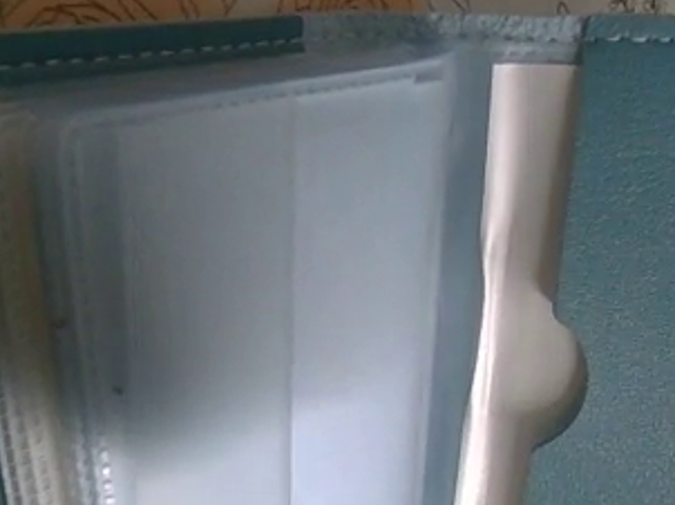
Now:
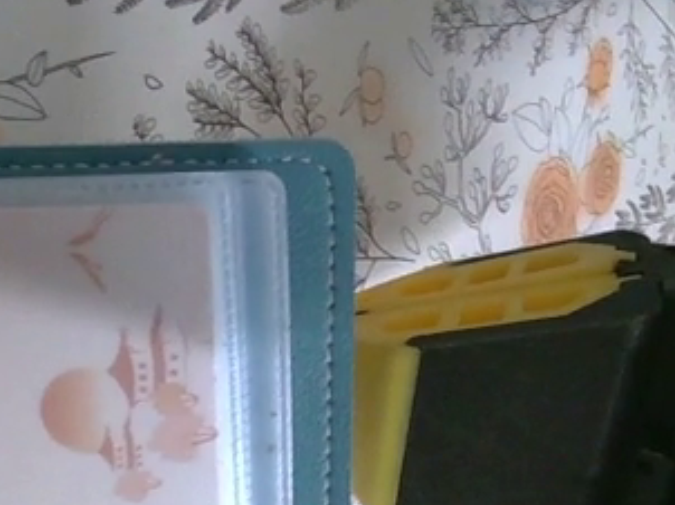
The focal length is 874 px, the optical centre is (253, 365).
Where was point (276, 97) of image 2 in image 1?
hidden
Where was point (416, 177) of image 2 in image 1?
out of view
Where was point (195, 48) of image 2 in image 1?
out of view
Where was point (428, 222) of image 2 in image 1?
out of view
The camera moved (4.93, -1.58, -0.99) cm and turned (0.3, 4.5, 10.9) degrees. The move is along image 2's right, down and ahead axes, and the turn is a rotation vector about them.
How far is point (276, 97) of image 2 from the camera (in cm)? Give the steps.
Same point in image 1: hidden, so can't triangulate
Estimated depth ≈ 19.1 cm
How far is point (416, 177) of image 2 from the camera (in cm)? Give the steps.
Same point in image 1: out of view, so can't triangulate
Estimated depth ≈ 23.4 cm
